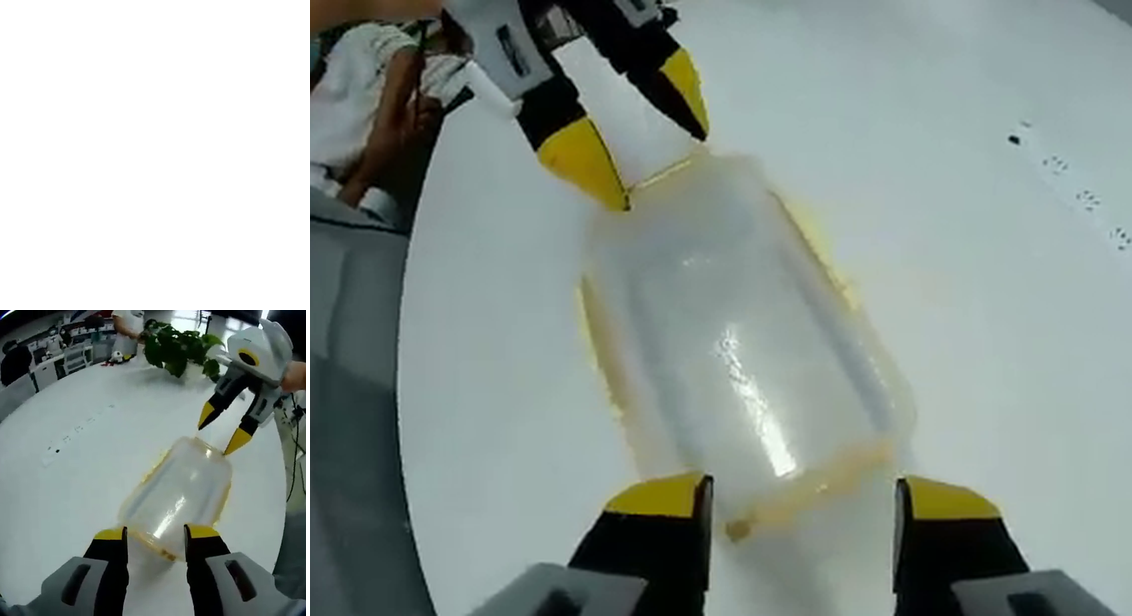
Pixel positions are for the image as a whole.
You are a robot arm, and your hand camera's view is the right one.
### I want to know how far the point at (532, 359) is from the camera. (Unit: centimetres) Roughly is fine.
27 centimetres

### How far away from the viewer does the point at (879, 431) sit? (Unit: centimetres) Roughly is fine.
21 centimetres

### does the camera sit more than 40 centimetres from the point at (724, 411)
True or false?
false

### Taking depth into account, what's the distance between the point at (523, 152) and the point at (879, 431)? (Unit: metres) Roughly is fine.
0.42 metres

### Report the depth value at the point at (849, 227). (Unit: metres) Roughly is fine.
0.27 metres

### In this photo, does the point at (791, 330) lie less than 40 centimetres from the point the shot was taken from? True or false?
true

